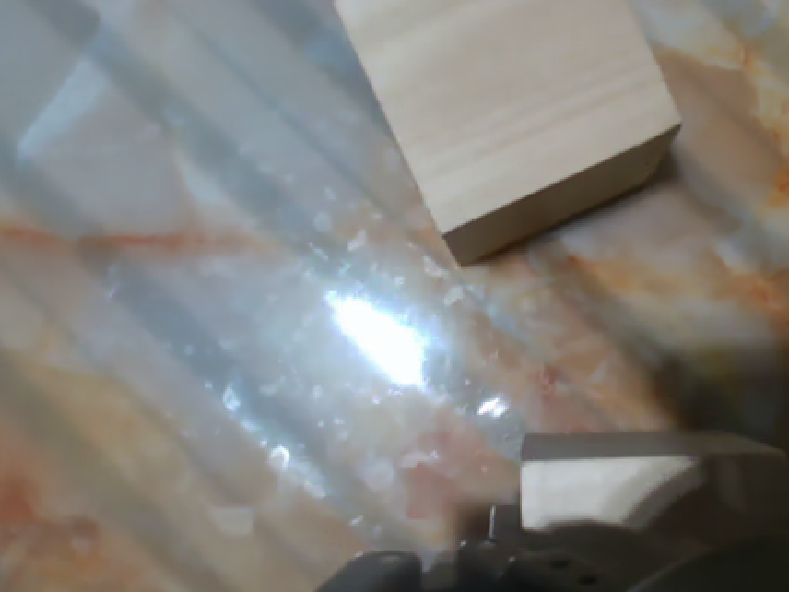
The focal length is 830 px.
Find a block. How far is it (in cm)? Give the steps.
Location: (515, 72)
Edge pixels: (395, 135), (637, 24)
Span in the image = √((637 − 395)² + (135 − 24)²) = 266 px
Physical span ≈ 5.9 cm
Distance from the camera = focal length × physical span / span in the image = 830 × 5.9 / 266 = 18.4 cm
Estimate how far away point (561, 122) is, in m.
0.186
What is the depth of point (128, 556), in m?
0.240
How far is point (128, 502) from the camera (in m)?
0.241
